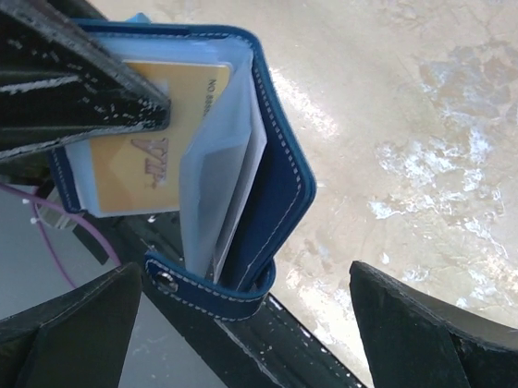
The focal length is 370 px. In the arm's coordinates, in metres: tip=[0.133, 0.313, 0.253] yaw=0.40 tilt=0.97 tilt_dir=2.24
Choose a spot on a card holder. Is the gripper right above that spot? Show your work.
Card holder: pixel (283, 188)
Spot straight below the gripper: (243, 271)
Error right in the picture ≈ 0.026 m
Error up in the picture ≈ 0.028 m
Picture right, in the arm's axes = (cos(yaw), sin(yaw)) = (cos(0.40), sin(0.40)) = (0.921, 0.389)
Picture up, in the arm's axes = (-sin(yaw), cos(yaw)) = (-0.389, 0.921)
Move = error right × picture right + error up × picture up = 0.026 × (0.921, 0.389) + 0.028 × (-0.389, 0.921) = (0.013, 0.036) m
New position = tip + move = (0.133, 0.313) + (0.013, 0.036) = (0.146, 0.349) m
Length of the move = √(0.013² + 0.036²) = 0.038 m
Lined up (within 0.02 m)? 0.038 ≥ 0.02, so no
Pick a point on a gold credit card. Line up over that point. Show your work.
Gold credit card: pixel (135, 165)
Spot straight below the gripper: (243, 271)
Error right in the picture ≈ -0.047 m
Error up in the picture ≈ 0.045 m
Picture right, in the arm's axes = (cos(yaw), sin(yaw)) = (cos(0.40), sin(0.40)) = (0.921, 0.389)
Picture up, in the arm's axes = (-sin(yaw), cos(yaw)) = (-0.389, 0.921)
Move = error right × picture right + error up × picture up = -0.047 × (0.921, 0.389) + 0.045 × (-0.389, 0.921) = (-0.061, 0.023) m
New position = tip + move = (0.133, 0.313) + (-0.061, 0.023) = (0.072, 0.336) m
Length of the move = √((-0.061)² + 0.023²) = 0.065 m
Lined up before moving (within 0.02 m)? 0.065 ≥ 0.02, so no
